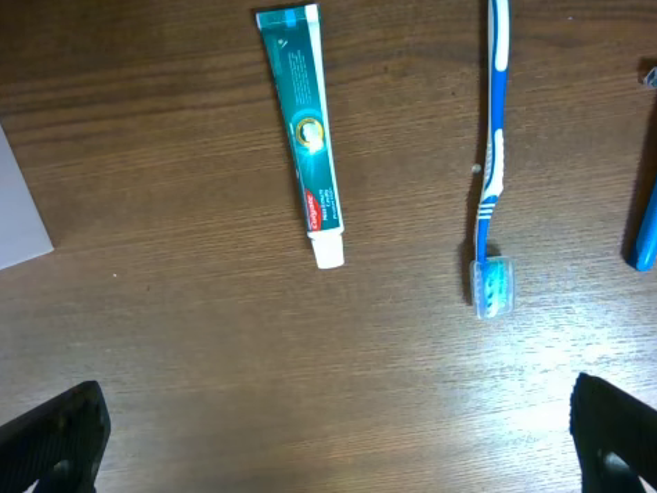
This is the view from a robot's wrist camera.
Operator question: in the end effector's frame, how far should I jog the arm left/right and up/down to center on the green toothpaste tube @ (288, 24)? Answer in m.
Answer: 0.020 m left, 0.078 m up
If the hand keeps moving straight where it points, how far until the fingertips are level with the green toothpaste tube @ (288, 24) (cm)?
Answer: 20.2 cm
